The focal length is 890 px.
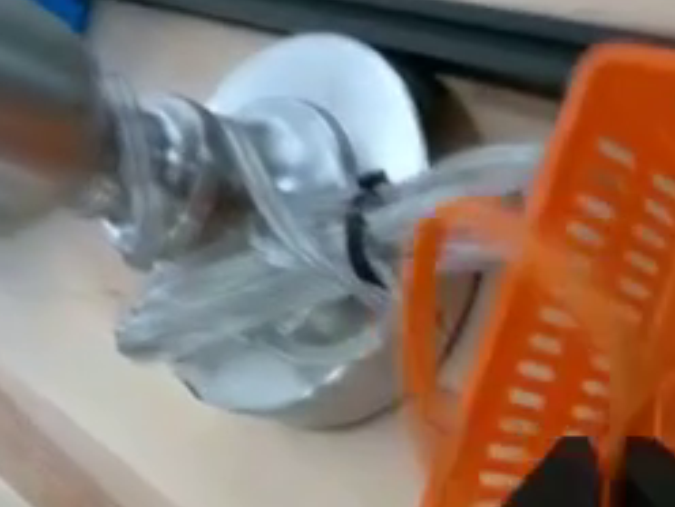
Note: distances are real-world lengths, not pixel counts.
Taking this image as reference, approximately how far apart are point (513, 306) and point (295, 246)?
0.07 meters

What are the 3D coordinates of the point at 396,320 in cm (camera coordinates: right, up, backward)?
(1.6, -1.8, -23.9)

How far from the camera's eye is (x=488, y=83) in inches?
11.18

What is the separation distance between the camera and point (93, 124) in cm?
22.8

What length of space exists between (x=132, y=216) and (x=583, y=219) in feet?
0.39

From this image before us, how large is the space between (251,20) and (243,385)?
0.16 meters

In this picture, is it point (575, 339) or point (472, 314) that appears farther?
point (472, 314)

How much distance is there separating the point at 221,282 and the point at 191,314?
0.047 feet

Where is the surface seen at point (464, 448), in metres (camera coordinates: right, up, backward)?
(0.029, -0.045, -0.201)

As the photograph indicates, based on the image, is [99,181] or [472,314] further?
[472,314]

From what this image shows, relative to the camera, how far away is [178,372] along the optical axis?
1.010 ft

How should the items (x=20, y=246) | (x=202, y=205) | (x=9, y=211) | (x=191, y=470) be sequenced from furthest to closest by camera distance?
(x=20, y=246), (x=191, y=470), (x=202, y=205), (x=9, y=211)

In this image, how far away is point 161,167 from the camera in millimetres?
245

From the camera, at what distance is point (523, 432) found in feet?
0.69

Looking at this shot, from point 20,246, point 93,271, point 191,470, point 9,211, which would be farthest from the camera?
point 20,246

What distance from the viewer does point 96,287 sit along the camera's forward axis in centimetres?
42.5

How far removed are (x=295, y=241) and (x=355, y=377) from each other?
48mm

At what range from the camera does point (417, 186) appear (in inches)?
9.20

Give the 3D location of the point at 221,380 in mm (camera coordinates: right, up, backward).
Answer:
(-35, -41, -292)

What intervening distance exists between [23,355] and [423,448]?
9.72 inches

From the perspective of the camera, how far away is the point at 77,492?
15.66 inches

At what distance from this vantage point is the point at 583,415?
0.22m

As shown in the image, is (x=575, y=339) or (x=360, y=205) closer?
(x=575, y=339)
